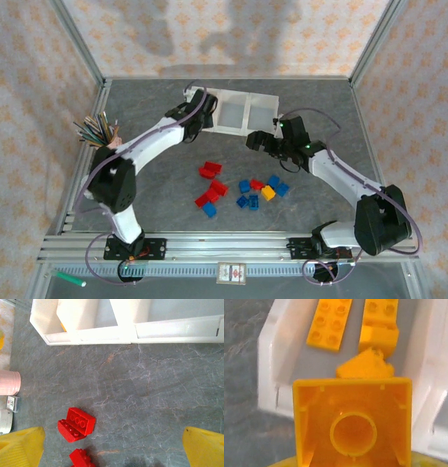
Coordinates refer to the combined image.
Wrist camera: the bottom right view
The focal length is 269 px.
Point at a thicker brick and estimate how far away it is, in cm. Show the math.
Position in the image: (381, 318)
Edge pixels: (362, 317), (396, 322)
Size in the image = sqrt((396 - 362)**2 + (322 - 317)**2) = 34 px
Real size ~ 3.2 cm
Distance from the camera = focal length * real size / size in the image = 269 * 3.2 / 34 = 25.3 cm
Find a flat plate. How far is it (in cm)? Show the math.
Position in the image: (330, 318)
Edge pixels: (314, 314), (346, 323)
Size in the image = sqrt((346 - 314)**2 + (323 - 314)**2) = 33 px
Real size ~ 3.2 cm
Distance from the camera = focal length * real size / size in the image = 269 * 3.2 / 33 = 26.1 cm
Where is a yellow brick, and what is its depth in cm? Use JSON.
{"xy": [353, 437], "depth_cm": 7.8}
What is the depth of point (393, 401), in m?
0.076
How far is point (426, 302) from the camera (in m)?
0.226
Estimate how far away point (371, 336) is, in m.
0.227
